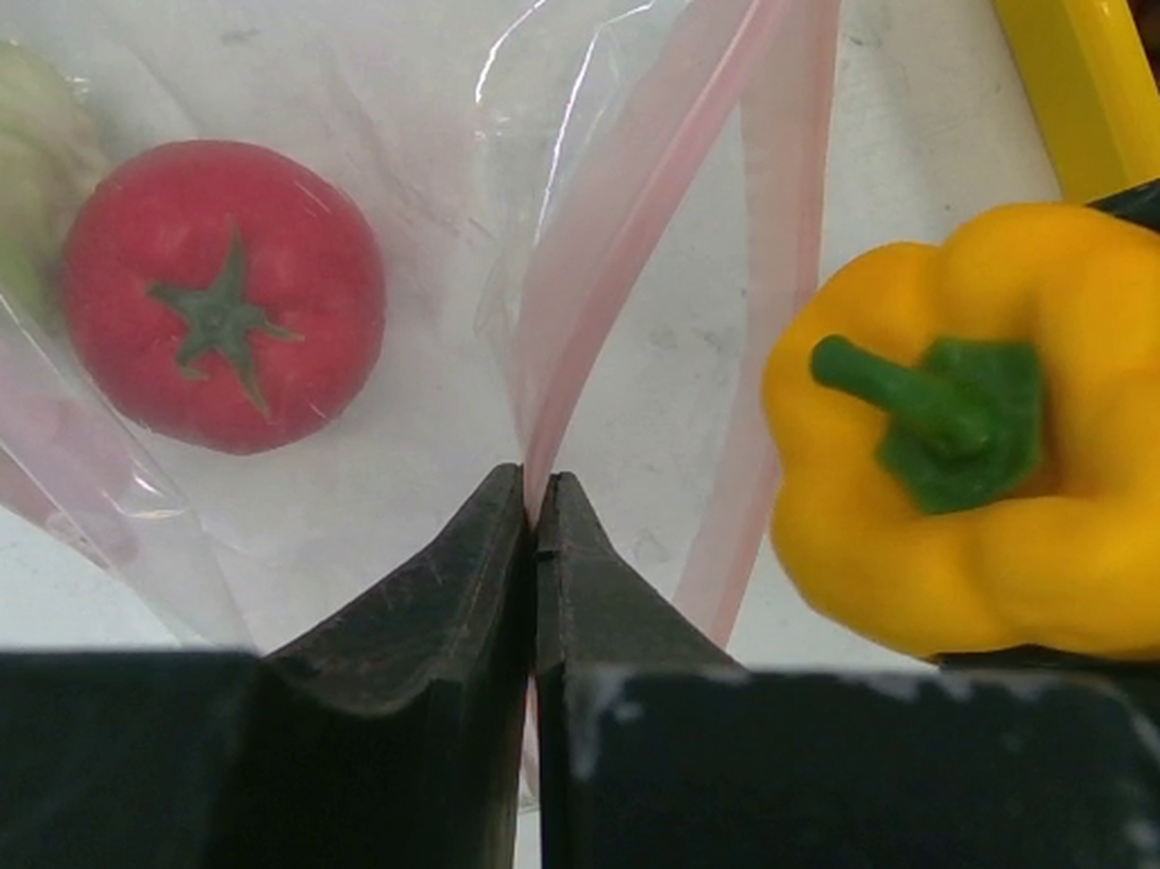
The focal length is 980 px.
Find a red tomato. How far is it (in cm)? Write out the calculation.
Position in the image: (220, 292)
Opposite edges: (155, 430), (290, 162)
Span in pixels = √((290 - 155)² + (430 - 162)²) = 300 px
Real span ≈ 7.5 cm
Depth = focal length · real span / span in pixels = 980 · 7.5 / 300 = 24.5 cm
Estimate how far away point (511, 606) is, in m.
0.103
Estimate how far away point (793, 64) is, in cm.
33.7
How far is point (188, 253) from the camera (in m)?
0.233
